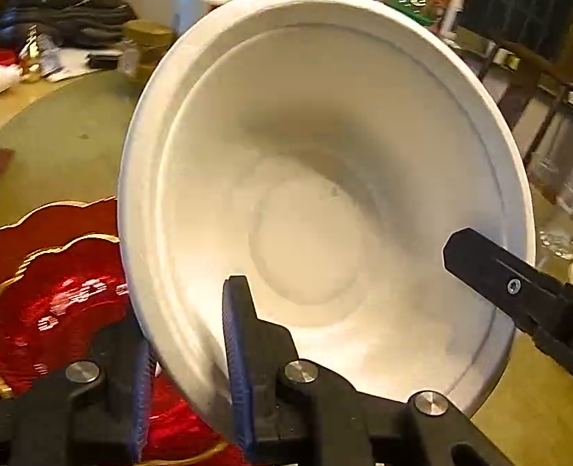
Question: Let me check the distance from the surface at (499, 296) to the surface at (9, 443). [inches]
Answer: About 5.8 in.

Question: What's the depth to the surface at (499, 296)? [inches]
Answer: About 5.4 in.

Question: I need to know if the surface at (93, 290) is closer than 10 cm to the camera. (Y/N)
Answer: N.

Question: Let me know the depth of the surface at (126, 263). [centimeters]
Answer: About 9.1 cm.

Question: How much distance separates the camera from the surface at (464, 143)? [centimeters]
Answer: About 16.2 cm.

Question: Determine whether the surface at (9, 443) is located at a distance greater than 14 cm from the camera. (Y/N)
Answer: N.

